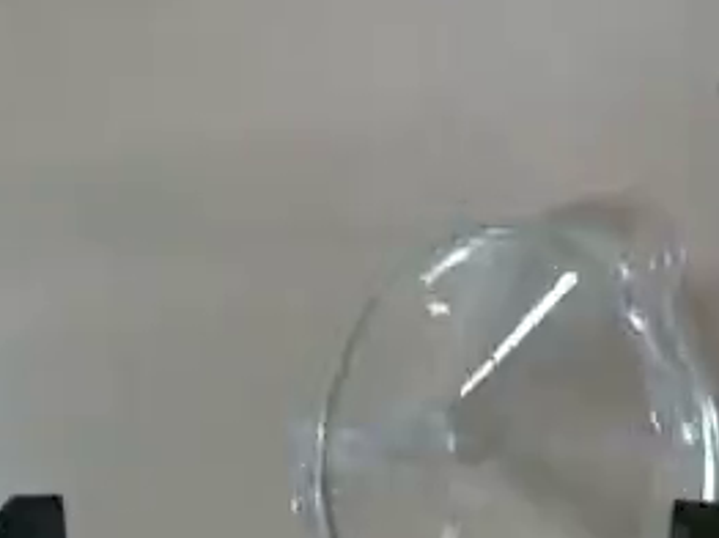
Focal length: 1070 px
Q1. Is the spot at column 643, row 426 or the spot at column 149, row 42 the nearer one? Use a full sentence.
A1. In this photo, of the spot at column 643, row 426 and the spot at column 149, row 42, the one closer to the camera is the spot at column 643, row 426.

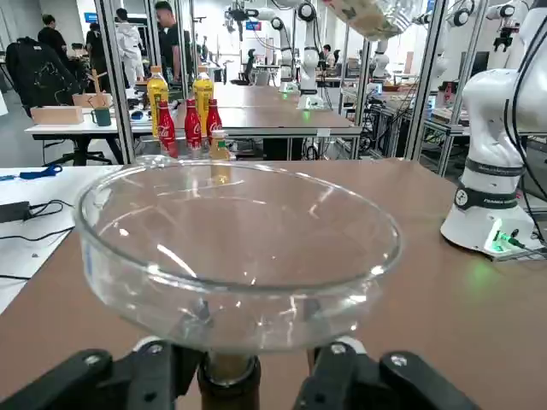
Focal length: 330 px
Q2. Is the spot at column 72, row 194 or the funnel at column 235, row 248 the nearer one? Use a full sentence.
A2. In this photo, of the spot at column 72, row 194 and the funnel at column 235, row 248, the one closer to the camera is the funnel at column 235, row 248.

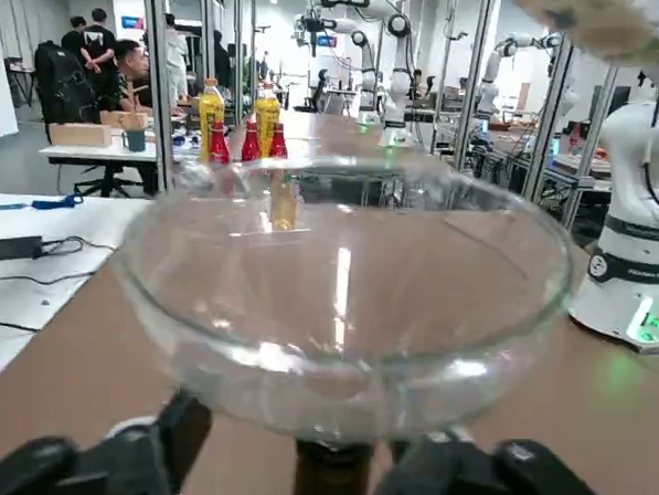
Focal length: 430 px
Q3. Is the spot at column 169, row 201 or the spot at column 596, row 486 the nearer one? Use a full sentence.
A3. In this photo, of the spot at column 169, row 201 and the spot at column 596, row 486, the one closer to the camera is the spot at column 169, row 201.

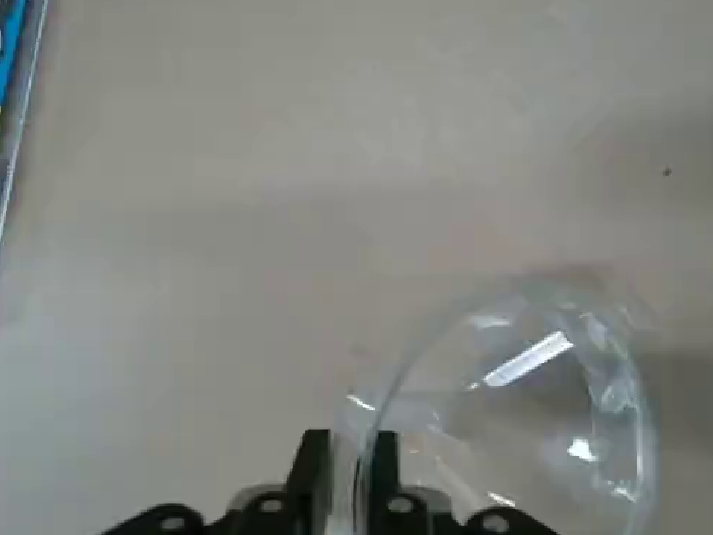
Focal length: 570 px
Q4. Is the spot at column 411, row 43 or the spot at column 5, row 0 the nearer one? Use a full sentence.
A4. In this photo, of the spot at column 411, row 43 and the spot at column 5, row 0, the one closer to the camera is the spot at column 411, row 43.

